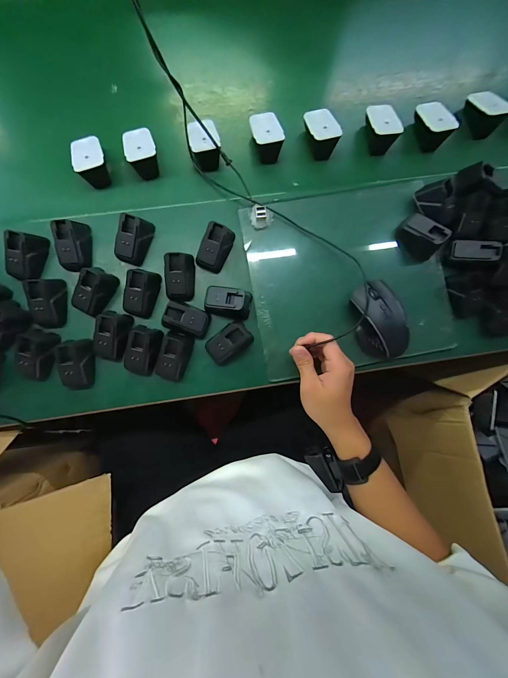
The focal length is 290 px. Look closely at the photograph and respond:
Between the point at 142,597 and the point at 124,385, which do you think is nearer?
the point at 142,597

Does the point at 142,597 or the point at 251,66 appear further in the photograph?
the point at 251,66

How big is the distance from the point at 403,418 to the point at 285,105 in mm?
720

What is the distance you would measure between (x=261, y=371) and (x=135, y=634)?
0.302 metres

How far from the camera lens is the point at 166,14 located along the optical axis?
0.544m

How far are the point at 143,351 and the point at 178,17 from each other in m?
0.646

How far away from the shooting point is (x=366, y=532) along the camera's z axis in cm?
32.8

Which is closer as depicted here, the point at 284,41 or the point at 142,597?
the point at 142,597

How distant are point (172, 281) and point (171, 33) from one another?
21.20 inches

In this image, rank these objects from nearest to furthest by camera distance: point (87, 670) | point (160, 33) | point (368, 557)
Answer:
point (87, 670)
point (368, 557)
point (160, 33)

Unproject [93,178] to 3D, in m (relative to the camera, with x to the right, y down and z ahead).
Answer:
(-0.243, -0.244, 0.439)

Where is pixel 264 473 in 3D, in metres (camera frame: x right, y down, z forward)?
(0.016, 0.212, 0.455)

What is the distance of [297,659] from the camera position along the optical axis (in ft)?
0.622

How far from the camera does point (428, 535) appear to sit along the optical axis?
355 mm

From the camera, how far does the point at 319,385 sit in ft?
1.223

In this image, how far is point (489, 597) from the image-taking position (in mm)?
277

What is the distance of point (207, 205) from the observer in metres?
0.463

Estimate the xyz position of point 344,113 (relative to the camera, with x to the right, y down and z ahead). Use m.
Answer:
(0.154, -0.382, 0.490)

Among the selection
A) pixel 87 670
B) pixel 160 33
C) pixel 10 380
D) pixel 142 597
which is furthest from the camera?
pixel 160 33

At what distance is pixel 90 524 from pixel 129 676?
0.328m

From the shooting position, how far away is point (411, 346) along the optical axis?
44.3cm

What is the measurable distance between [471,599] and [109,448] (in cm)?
58.7

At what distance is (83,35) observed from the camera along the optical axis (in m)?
0.476
